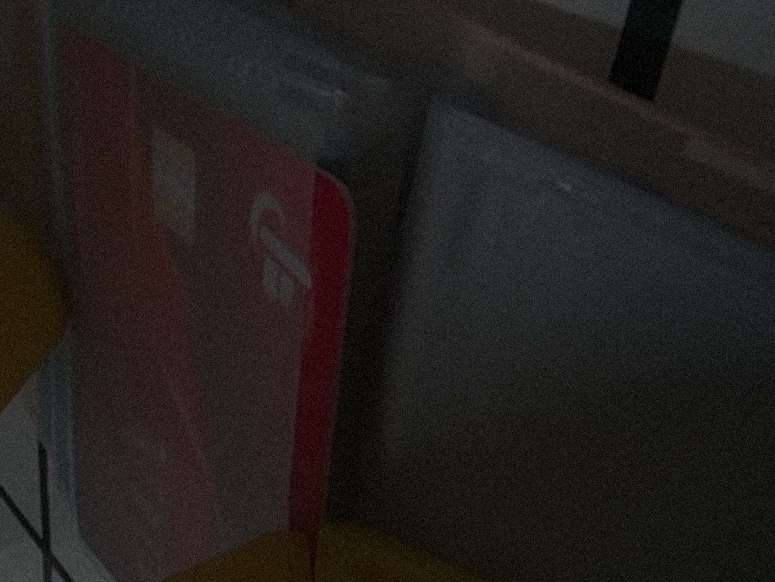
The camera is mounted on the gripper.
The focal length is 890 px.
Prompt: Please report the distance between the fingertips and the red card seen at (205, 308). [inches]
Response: About 1.2 inches

